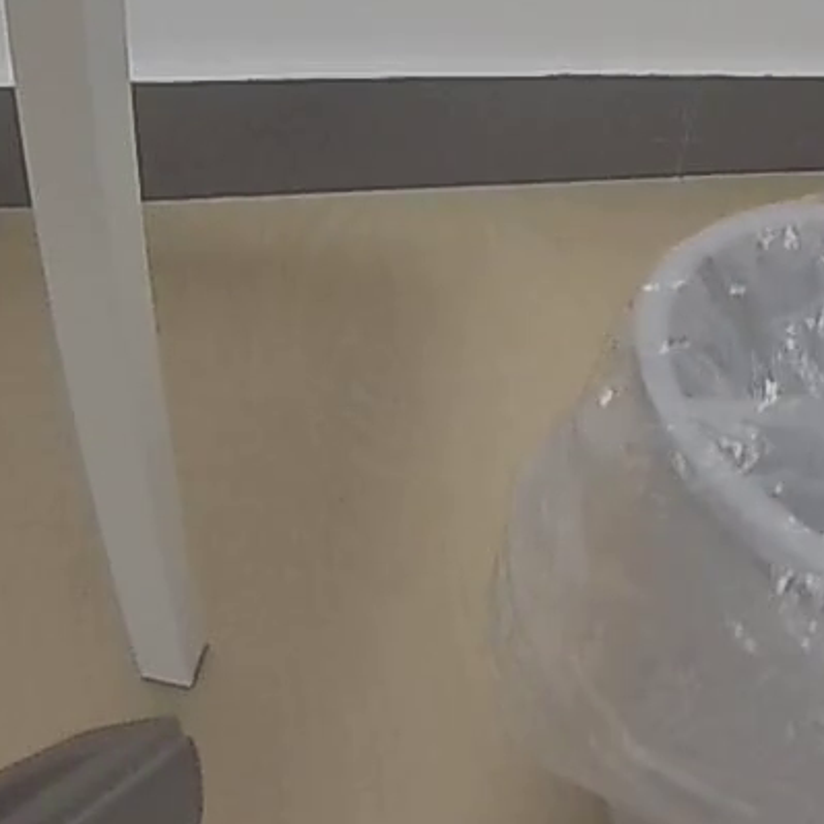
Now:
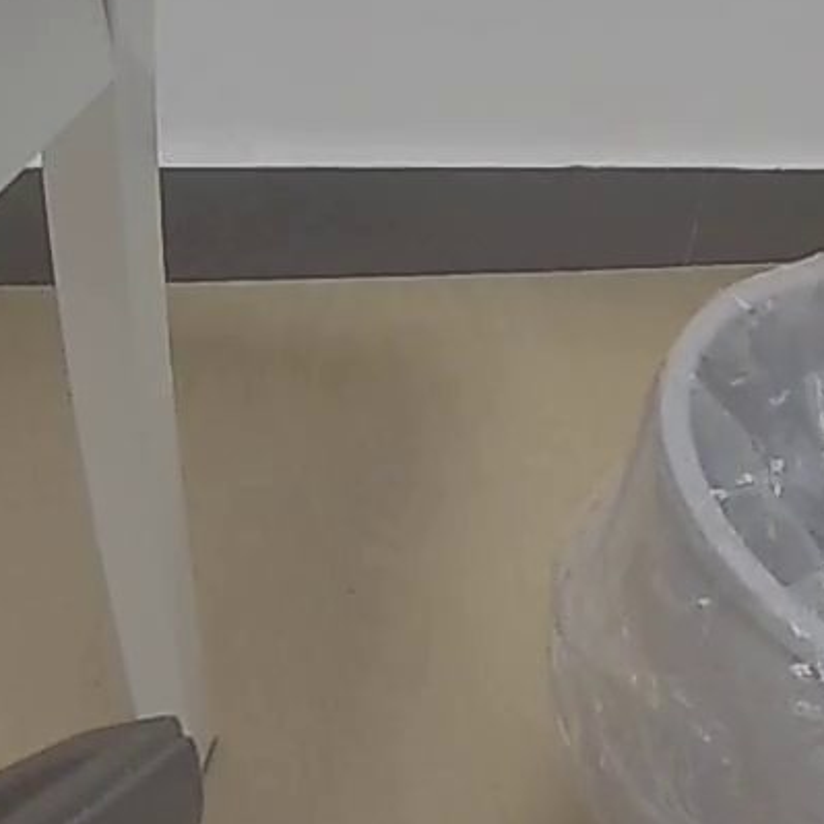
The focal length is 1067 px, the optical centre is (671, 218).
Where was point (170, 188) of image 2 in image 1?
[143, 100]
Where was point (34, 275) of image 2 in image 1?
[11, 195]
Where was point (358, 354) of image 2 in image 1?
[344, 267]
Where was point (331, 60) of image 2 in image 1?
out of view
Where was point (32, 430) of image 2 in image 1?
[15, 349]
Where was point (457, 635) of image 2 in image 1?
[448, 540]
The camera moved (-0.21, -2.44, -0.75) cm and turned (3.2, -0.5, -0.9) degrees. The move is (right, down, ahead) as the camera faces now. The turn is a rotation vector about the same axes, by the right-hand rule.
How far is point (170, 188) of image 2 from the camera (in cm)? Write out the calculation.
In image 1: (143, 100)
Lens distortion: too large to triangulate
Depth: about 67.2 cm
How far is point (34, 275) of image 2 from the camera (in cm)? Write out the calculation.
In image 1: (11, 195)
Lens distortion: too large to triangulate
Depth: about 66.5 cm
